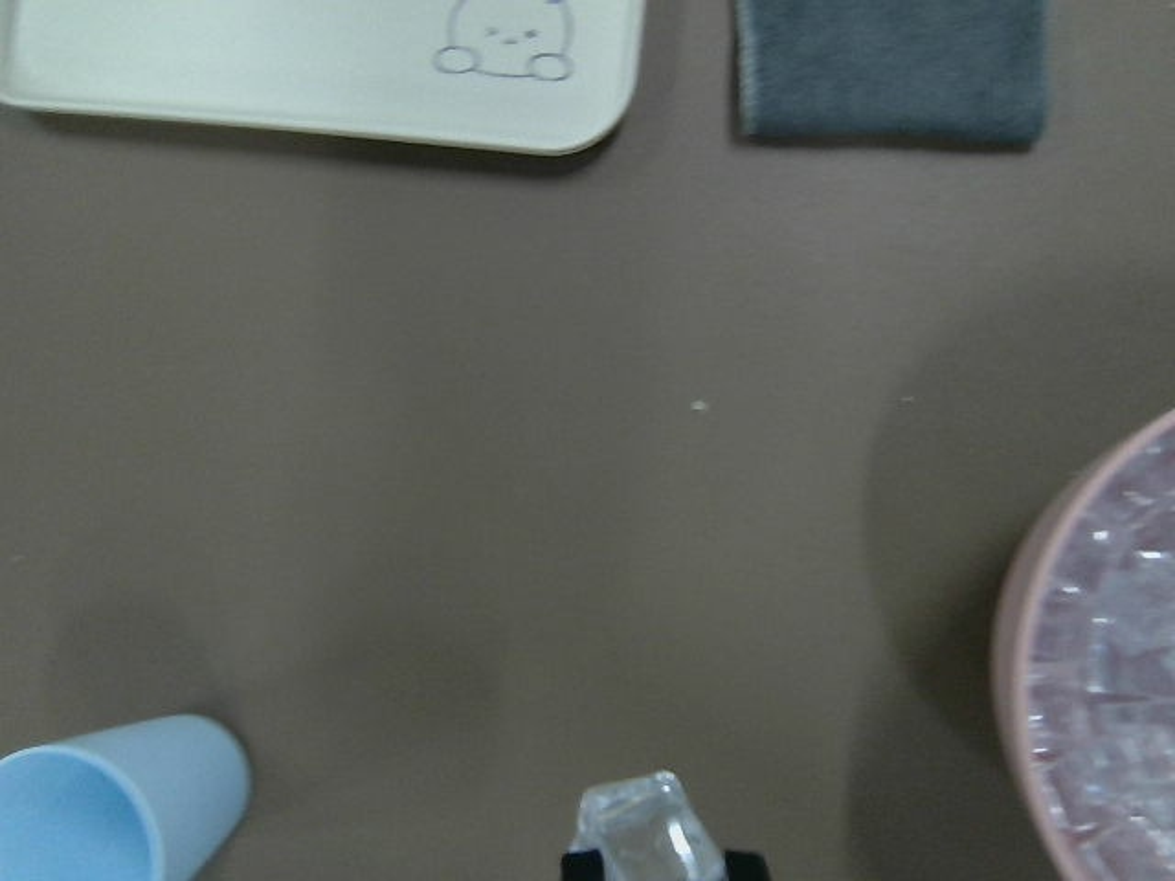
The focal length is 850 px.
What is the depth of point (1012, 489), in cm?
34.1
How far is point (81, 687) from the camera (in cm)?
37.5
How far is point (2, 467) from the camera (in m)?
0.385
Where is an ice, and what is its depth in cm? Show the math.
Position in the image: (643, 825)
Opposite edges: (579, 825), (702, 825)
Apparent span = 702 - 579 = 123 px
Physical span ≈ 2.5 cm
Depth = focal length · physical span / apparent span = 850 · 2.5 / 123 = 17.3 cm
